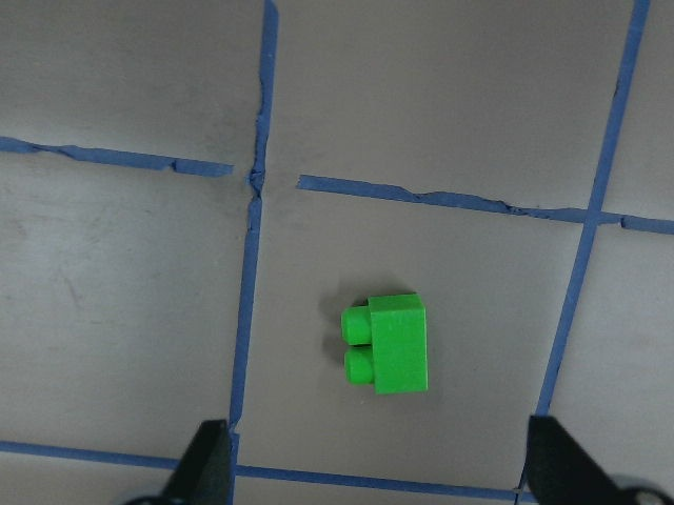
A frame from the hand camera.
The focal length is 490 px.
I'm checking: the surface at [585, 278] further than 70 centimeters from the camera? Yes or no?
No
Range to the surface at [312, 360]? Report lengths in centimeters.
37.6 centimeters
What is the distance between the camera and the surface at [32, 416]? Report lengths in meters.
0.386 meters
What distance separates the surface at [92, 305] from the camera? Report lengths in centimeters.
36.3 centimeters
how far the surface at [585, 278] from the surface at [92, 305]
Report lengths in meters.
0.366 meters
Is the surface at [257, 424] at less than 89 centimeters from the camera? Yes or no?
Yes
